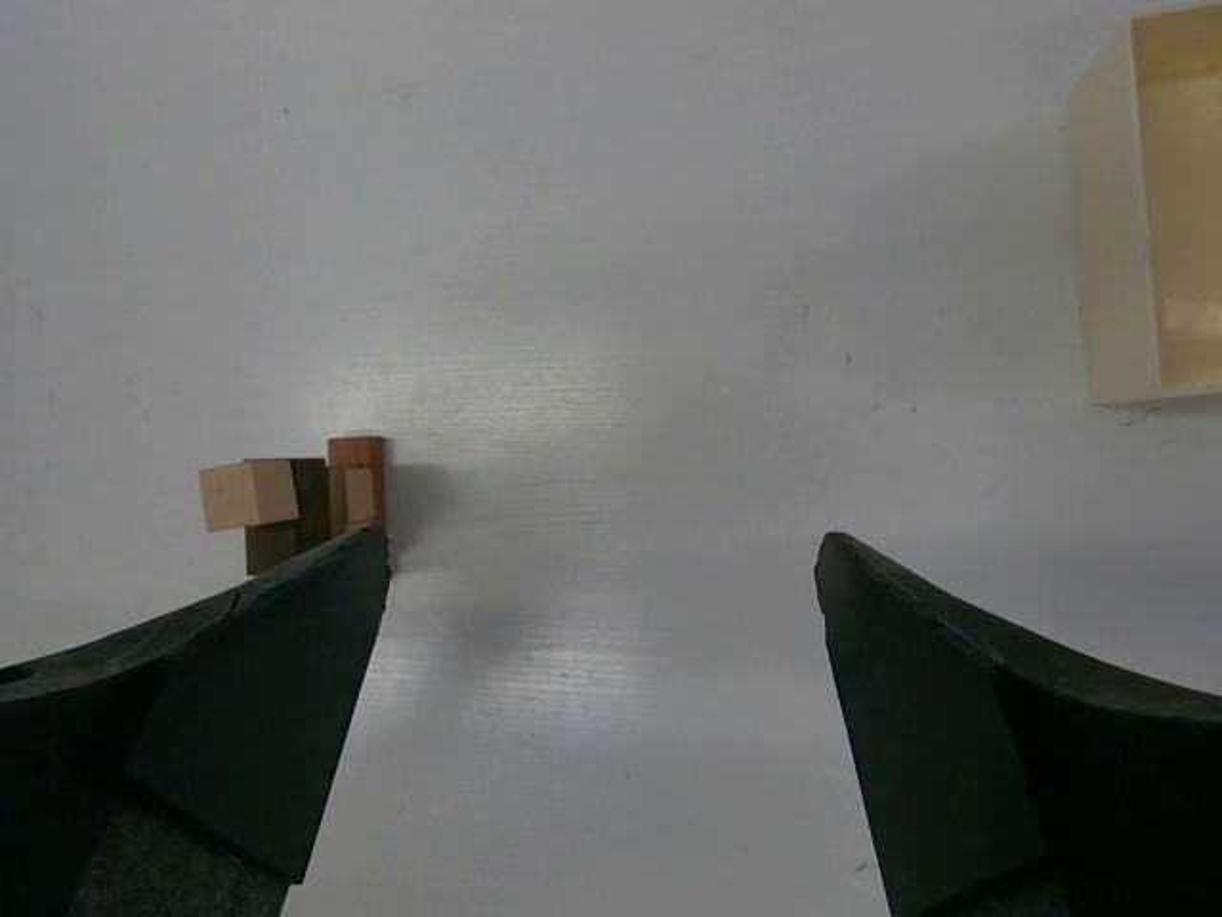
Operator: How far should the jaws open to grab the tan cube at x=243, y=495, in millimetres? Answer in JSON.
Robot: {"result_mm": 28}
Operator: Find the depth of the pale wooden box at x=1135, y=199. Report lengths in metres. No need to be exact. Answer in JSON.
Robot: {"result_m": 0.33}
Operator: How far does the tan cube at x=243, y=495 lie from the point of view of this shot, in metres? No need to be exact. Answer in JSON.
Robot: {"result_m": 0.35}
